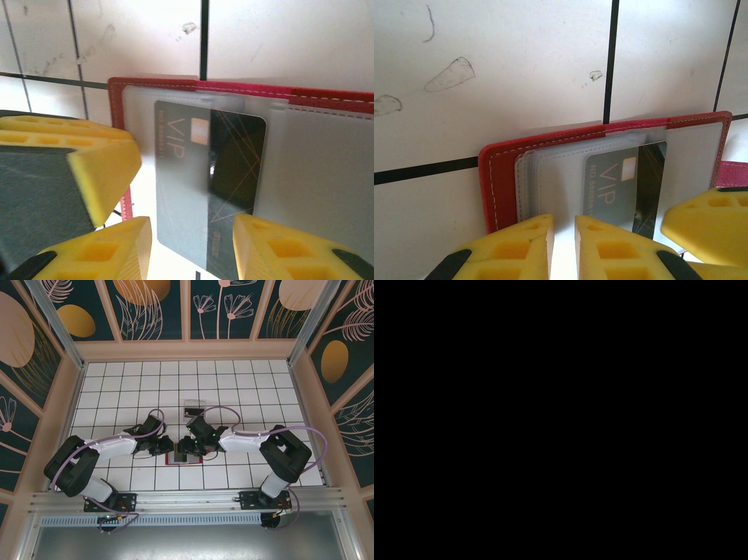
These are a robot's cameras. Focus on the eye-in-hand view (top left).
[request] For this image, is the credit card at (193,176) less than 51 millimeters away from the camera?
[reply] No
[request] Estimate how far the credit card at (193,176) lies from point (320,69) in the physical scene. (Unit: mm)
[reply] 68 millimeters
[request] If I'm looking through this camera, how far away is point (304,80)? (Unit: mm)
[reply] 80 millimeters
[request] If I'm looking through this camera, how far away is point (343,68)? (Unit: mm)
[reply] 73 millimeters
